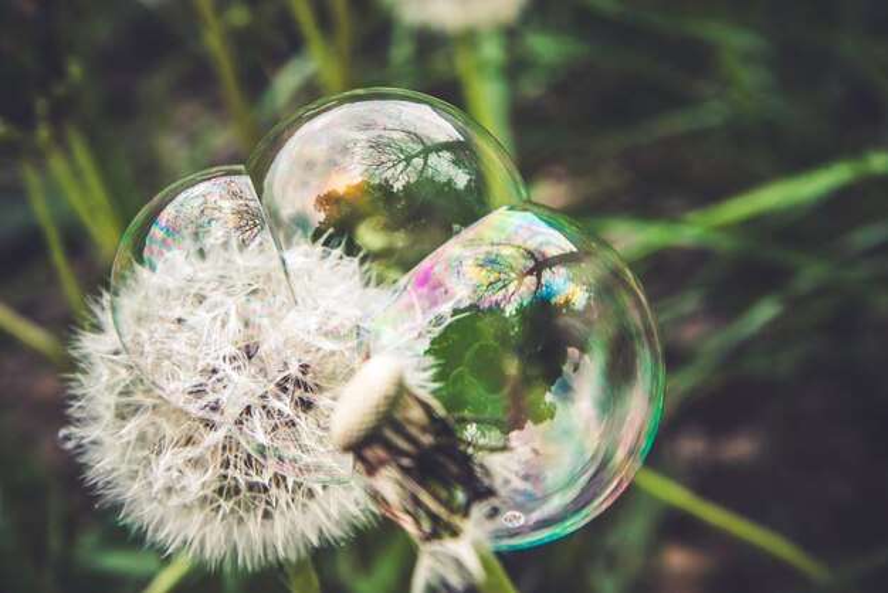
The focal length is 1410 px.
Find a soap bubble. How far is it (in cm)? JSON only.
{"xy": [532, 363], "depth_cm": 17.5}
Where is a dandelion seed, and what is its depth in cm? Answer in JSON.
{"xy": [216, 456], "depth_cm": 17.7}
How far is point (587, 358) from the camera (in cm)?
17.7
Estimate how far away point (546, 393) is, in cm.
17.6
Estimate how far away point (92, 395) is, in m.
0.19
